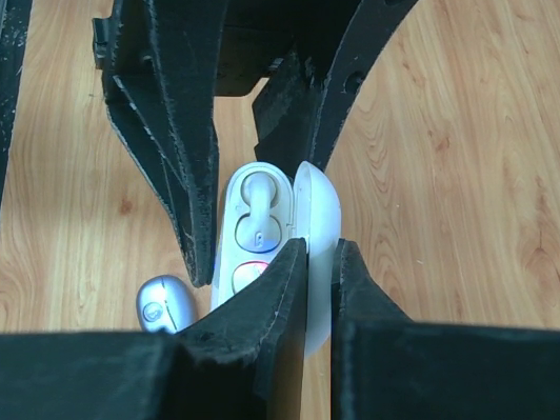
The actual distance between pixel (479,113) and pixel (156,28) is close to 50.0 cm.
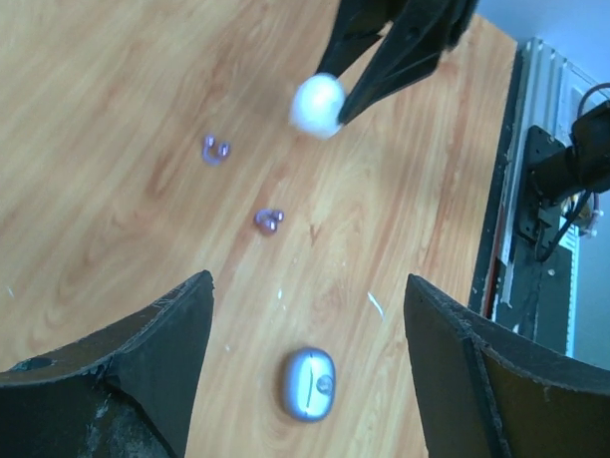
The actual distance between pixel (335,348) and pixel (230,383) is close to 10.6 cm.
